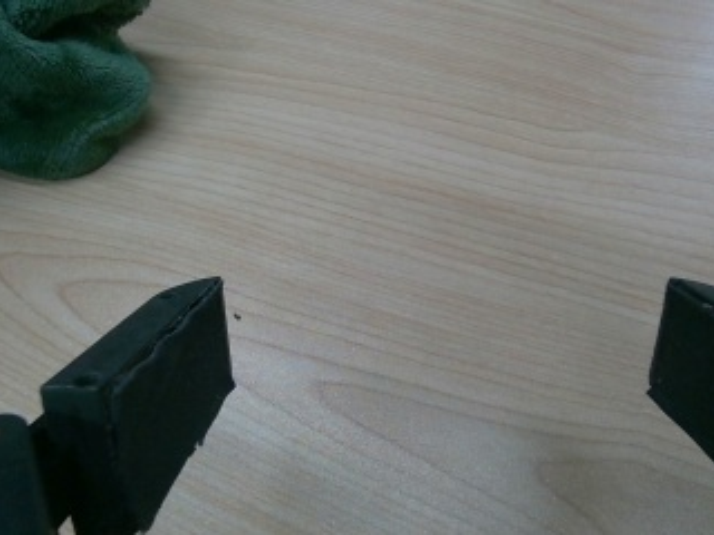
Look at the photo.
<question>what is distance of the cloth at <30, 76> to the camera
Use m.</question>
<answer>0.162</answer>
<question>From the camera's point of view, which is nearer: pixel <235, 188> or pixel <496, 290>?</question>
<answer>pixel <496, 290></answer>
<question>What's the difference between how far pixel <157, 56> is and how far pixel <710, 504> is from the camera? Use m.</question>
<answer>0.123</answer>
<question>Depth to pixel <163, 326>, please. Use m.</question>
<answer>0.068</answer>
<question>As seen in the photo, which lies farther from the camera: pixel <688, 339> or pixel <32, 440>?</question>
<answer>pixel <688, 339></answer>
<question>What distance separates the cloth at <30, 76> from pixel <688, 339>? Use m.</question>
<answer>0.196</answer>
